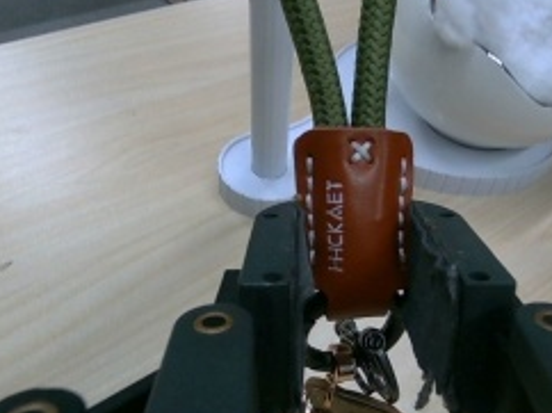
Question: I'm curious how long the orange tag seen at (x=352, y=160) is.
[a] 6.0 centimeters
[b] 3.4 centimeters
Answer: [b]

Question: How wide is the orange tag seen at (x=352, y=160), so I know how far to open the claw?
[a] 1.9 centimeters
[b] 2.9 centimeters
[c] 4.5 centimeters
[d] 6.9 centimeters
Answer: [a]

